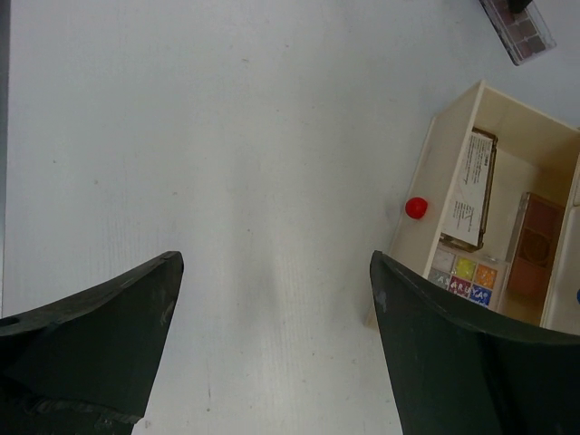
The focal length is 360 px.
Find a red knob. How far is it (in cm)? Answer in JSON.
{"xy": [416, 207], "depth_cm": 30.3}
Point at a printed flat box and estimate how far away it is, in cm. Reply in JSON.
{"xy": [471, 190], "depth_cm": 32.0}
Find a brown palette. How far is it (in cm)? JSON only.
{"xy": [535, 246], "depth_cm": 35.0}
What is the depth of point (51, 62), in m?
0.307
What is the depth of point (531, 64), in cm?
39.5
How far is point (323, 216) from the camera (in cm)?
33.1
